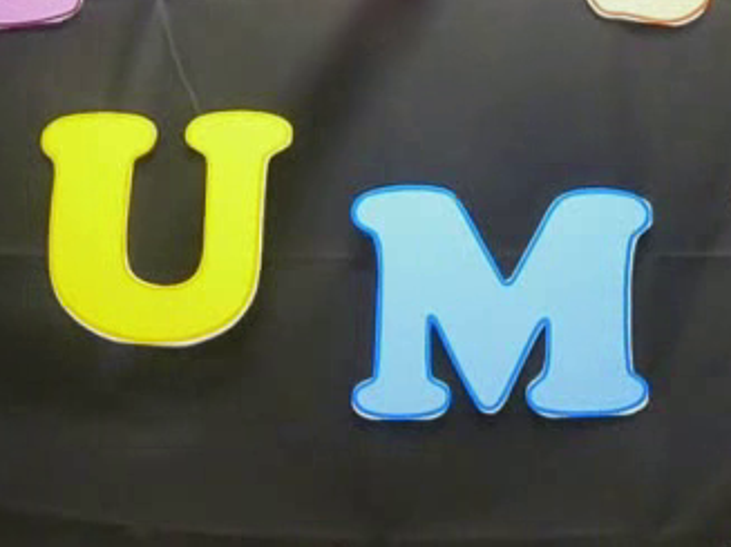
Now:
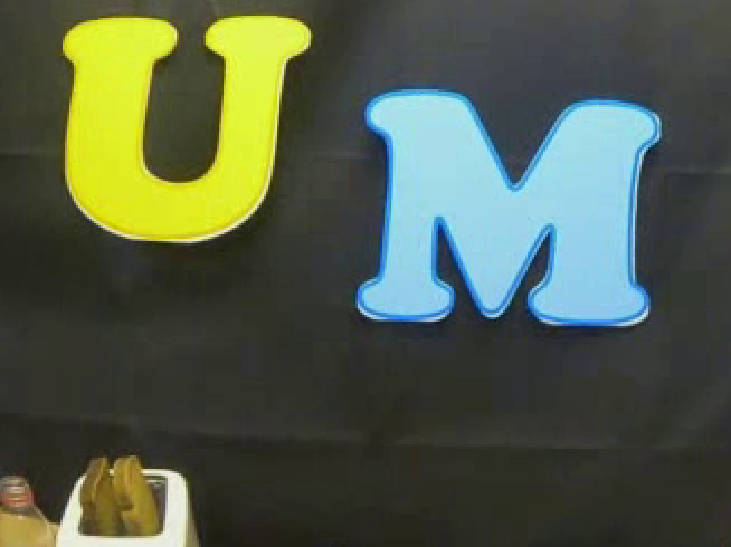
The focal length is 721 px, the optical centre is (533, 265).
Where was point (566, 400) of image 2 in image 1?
[570, 490]
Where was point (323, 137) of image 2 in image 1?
[309, 237]
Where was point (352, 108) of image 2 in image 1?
[337, 206]
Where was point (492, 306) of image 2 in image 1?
[490, 402]
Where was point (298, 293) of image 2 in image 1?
[293, 395]
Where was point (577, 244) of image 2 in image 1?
[573, 336]
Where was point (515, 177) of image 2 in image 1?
[506, 272]
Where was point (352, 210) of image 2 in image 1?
[343, 311]
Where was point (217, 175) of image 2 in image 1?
[204, 278]
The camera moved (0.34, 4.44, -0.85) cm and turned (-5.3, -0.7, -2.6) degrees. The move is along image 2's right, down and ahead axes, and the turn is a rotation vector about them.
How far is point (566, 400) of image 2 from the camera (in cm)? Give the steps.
Match in image 1: (570, 490)
Lens distortion: too large to triangulate
Estimated depth ≈ 84.7 cm
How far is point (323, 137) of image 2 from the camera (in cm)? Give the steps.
Match in image 1: (309, 237)
Lens distortion: too large to triangulate
Estimated depth ≈ 80.7 cm
